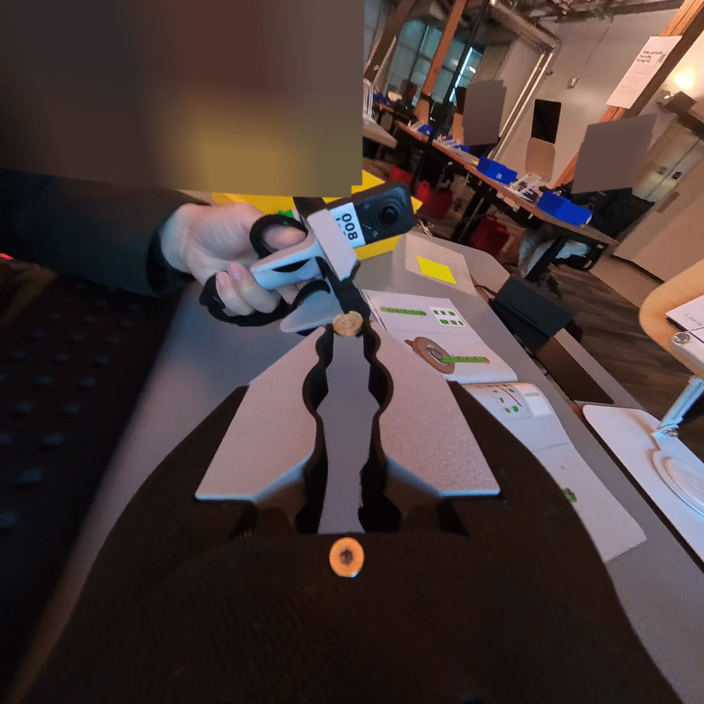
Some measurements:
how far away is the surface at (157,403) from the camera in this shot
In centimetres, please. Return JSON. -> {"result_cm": 22.9}
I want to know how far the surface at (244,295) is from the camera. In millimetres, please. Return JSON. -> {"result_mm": 227}
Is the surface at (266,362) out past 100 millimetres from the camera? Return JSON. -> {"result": true}
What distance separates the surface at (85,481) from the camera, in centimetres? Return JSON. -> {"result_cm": 16.9}
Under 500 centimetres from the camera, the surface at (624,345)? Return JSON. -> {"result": true}
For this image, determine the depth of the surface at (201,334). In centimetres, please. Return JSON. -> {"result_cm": 29.3}
